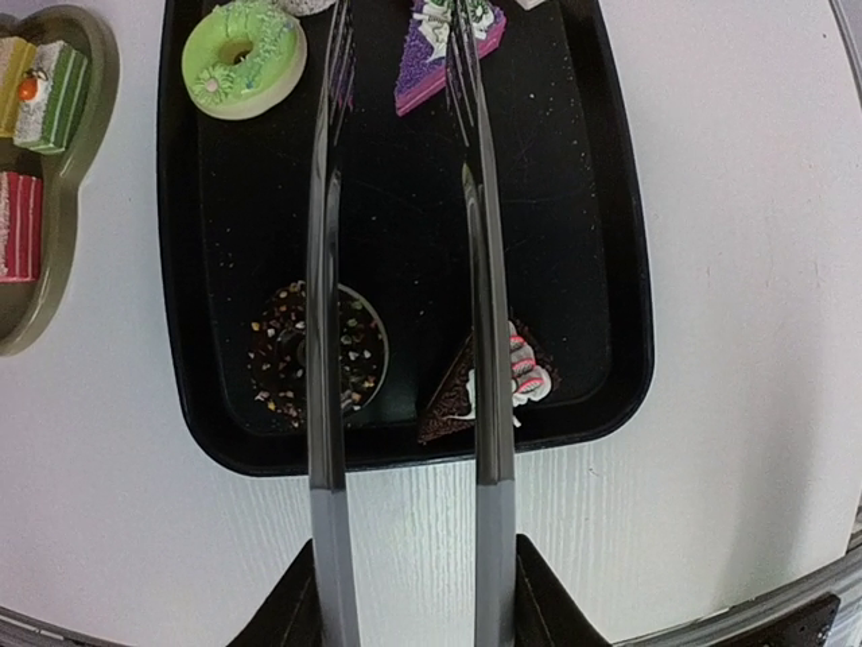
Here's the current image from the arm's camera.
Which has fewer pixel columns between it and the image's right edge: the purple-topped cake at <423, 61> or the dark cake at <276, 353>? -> The purple-topped cake.
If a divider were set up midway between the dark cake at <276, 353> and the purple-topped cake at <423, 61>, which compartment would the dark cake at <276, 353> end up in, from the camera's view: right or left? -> Left.
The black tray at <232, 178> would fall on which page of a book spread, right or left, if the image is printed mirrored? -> Right.
